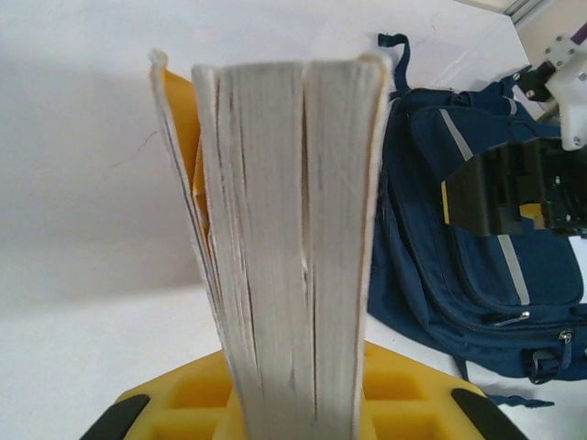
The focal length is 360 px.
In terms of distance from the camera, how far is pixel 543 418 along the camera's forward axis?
421 millimetres

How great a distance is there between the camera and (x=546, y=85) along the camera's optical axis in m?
0.249

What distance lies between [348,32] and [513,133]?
256 millimetres

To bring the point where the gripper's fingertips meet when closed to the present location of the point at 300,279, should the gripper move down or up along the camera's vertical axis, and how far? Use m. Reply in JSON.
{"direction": "up", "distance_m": 0.026}

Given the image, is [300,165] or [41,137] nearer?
[300,165]

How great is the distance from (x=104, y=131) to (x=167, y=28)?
0.144m

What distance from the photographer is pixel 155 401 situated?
6.1 cm

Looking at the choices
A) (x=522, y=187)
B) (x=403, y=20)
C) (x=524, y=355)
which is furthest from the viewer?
(x=403, y=20)

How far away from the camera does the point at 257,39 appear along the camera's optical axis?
43.0 centimetres

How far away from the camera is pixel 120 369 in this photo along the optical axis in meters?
0.270

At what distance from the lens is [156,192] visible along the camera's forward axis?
32.3cm

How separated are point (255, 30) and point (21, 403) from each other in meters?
0.424

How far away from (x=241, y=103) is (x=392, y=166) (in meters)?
0.325

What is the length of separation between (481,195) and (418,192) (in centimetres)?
9.8

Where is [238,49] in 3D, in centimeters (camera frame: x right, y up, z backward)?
(-6.3, 19.7, -41.4)

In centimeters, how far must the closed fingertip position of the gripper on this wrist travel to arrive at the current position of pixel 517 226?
22.2

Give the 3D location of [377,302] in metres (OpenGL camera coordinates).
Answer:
(0.080, -0.079, -0.346)

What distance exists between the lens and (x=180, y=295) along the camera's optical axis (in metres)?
0.304

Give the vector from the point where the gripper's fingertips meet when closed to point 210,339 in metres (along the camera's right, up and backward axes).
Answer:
(-0.072, -0.066, -0.209)

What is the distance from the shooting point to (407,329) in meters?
0.356

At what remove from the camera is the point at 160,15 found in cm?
38.5

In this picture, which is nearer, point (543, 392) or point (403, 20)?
point (543, 392)

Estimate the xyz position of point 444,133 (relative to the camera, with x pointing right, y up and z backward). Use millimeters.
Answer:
(162, 93, -388)

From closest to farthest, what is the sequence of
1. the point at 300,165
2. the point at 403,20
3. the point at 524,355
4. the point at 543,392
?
1. the point at 300,165
2. the point at 524,355
3. the point at 543,392
4. the point at 403,20

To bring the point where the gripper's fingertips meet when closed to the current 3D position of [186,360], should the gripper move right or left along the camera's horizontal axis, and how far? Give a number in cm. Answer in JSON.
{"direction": "left", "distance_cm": 8.8}

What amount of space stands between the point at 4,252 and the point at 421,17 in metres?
0.644

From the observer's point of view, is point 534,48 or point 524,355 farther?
point 534,48
